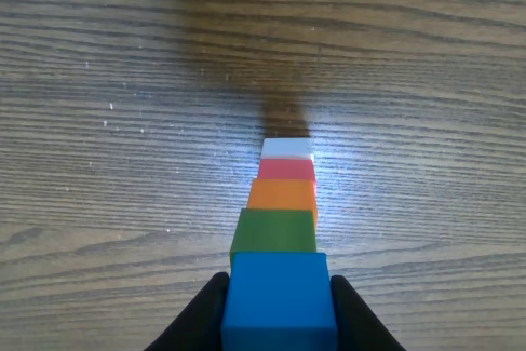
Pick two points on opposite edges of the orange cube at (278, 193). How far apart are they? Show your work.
True span: about 2.6 cm
Edges: (251, 187), (315, 203)
Span in the image = sqrt((315 - 251)^2 + (203 - 187)^2) = 66 px
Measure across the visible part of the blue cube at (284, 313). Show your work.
True span: about 2.5 cm
Edges: (225, 313), (333, 313)
Span in the image = 333 - 225 = 108 px
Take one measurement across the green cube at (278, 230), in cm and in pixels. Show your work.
True span: about 2.5 cm
Edges: (235, 235), (313, 226)
Span in the image = sqrt((313 - 235)^2 + (235 - 226)^2) = 79 px
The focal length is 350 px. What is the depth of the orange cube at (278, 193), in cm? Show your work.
Distance = focal length * true span / span in the image = 350 * 2.6 / 66 = 13.8 cm
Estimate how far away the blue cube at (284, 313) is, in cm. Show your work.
Distance = focal length * true span / span in the image = 350 * 2.5 / 108 = 8.1 cm
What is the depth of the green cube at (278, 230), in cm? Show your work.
Distance = focal length * true span / span in the image = 350 * 2.5 / 79 = 11.1 cm
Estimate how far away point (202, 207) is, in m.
0.216
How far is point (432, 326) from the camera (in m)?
0.252
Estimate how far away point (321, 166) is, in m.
0.203
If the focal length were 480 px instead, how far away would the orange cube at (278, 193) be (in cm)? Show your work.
Distance = focal length * true span / span in the image = 480 * 2.6 / 66 = 18.9 cm
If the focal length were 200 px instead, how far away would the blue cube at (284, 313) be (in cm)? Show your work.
Distance = focal length * true span / span in the image = 200 * 2.5 / 108 = 4.6 cm
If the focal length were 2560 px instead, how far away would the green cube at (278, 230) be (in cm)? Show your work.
Distance = focal length * true span / span in the image = 2560 * 2.5 / 79 = 81.0 cm
